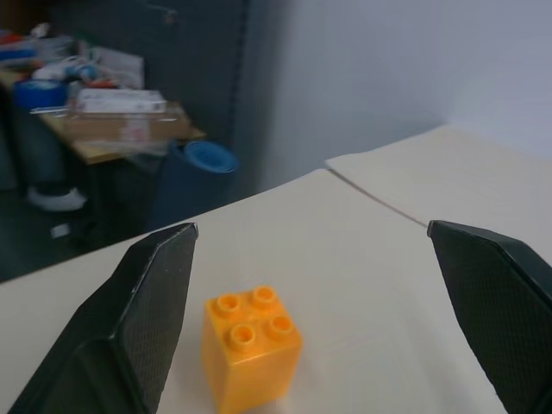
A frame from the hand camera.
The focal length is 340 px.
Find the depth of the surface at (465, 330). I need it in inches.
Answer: approx. 3.3 inches
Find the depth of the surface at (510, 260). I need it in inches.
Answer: approx. 2.8 inches
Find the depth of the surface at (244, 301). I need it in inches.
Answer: approx. 5.8 inches
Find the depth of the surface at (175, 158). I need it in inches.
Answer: approx. 32.3 inches
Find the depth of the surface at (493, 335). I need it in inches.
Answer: approx. 2.9 inches
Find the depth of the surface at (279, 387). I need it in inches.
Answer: approx. 5.7 inches
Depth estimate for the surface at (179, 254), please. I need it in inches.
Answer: approx. 3.5 inches
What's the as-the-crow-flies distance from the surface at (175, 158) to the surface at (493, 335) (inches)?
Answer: approx. 32.1 inches
